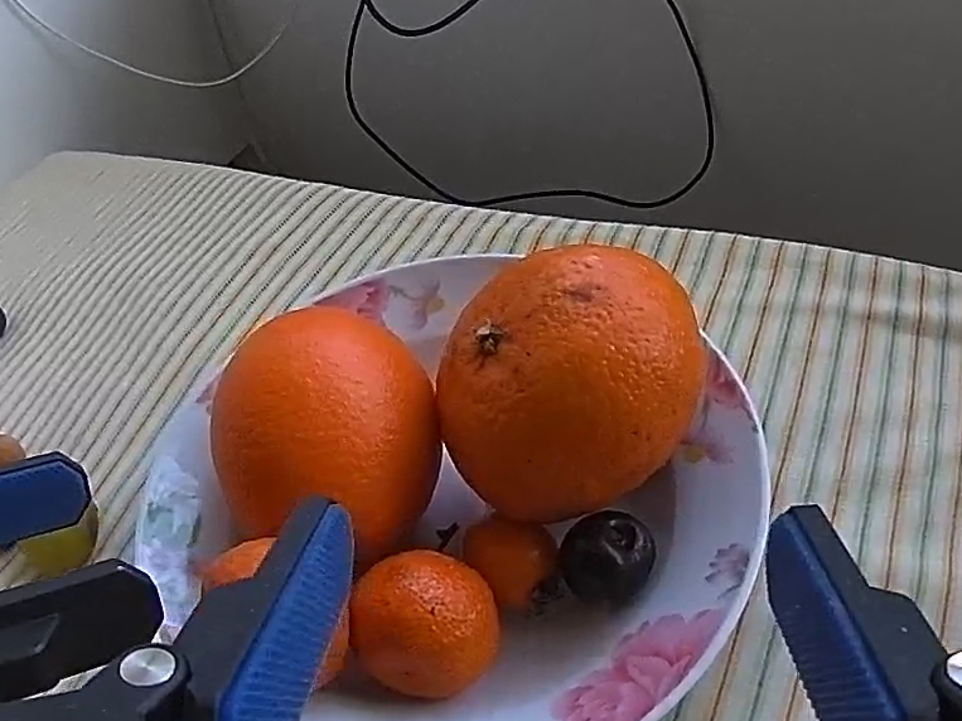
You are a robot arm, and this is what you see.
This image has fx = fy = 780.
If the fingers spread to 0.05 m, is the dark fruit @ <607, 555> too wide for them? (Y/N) N.
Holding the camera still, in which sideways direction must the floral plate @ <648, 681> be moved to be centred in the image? Left.
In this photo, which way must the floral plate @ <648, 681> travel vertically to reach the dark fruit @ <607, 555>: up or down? Up.
